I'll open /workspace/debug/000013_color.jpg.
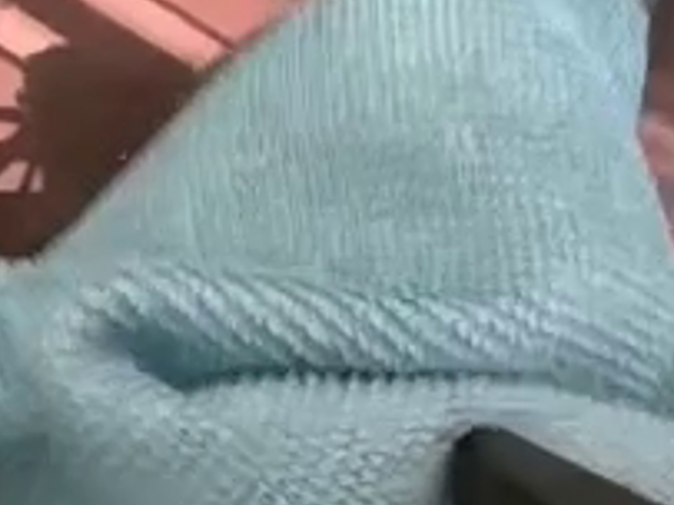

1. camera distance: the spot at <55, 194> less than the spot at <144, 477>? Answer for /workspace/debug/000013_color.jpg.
no
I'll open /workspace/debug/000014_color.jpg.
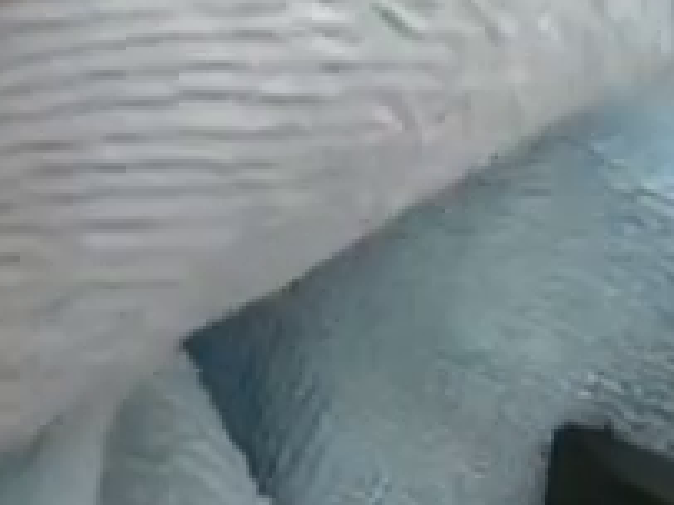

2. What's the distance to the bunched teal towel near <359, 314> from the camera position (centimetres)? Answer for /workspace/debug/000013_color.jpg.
~10.9 centimeters
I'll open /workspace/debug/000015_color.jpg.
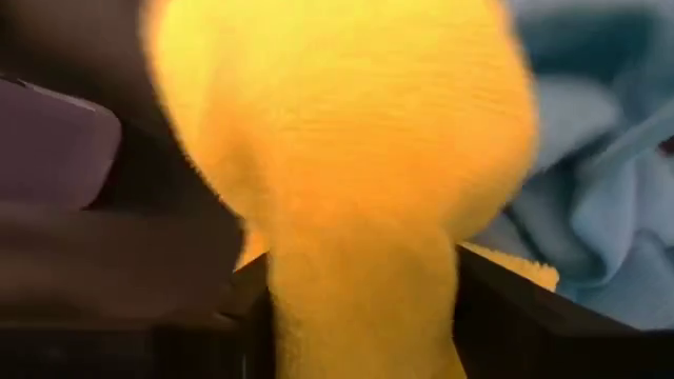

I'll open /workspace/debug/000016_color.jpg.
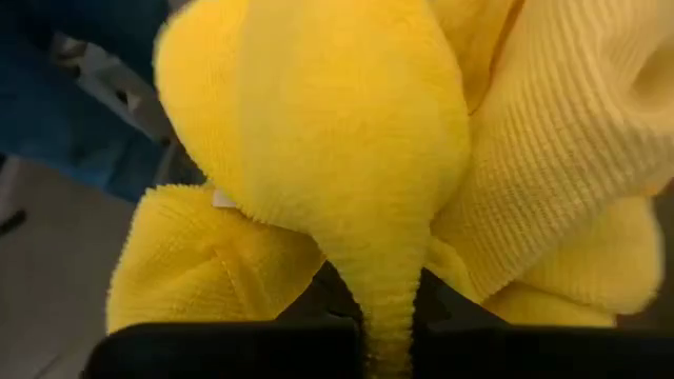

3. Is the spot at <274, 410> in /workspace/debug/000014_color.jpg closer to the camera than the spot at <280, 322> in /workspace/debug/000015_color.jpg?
no
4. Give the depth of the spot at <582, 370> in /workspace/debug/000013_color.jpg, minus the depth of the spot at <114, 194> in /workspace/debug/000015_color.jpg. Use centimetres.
-17.8 centimeters
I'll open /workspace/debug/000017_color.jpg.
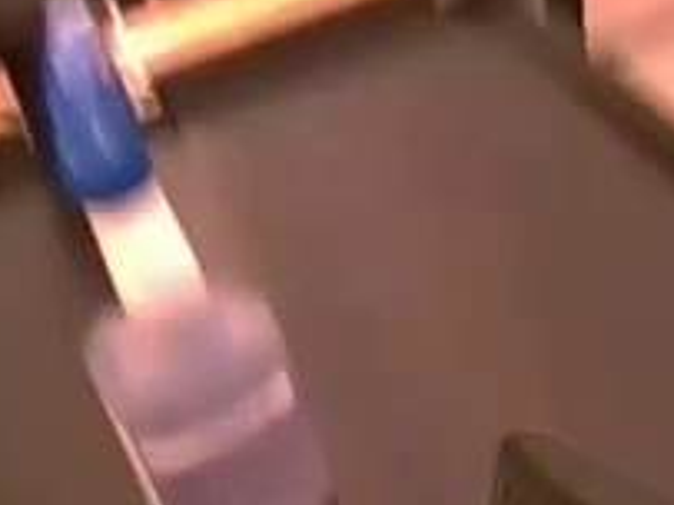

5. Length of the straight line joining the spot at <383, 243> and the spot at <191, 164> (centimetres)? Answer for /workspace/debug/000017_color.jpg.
~19.0 centimeters
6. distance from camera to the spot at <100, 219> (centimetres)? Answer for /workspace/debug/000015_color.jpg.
~29.3 centimeters
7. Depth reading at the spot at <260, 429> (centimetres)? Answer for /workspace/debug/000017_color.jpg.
~49.1 centimeters
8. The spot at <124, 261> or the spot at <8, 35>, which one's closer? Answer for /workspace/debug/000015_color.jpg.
the spot at <124, 261>
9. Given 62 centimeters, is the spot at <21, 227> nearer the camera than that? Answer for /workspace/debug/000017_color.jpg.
no
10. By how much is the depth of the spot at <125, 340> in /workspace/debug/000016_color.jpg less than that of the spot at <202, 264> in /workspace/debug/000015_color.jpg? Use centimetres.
22.9 centimeters
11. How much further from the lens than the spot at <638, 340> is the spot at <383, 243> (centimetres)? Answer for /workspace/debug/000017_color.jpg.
~9.8 centimeters
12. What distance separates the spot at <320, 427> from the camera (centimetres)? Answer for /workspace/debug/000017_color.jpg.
~61.0 centimeters
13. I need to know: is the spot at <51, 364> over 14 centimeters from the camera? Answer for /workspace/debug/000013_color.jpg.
no
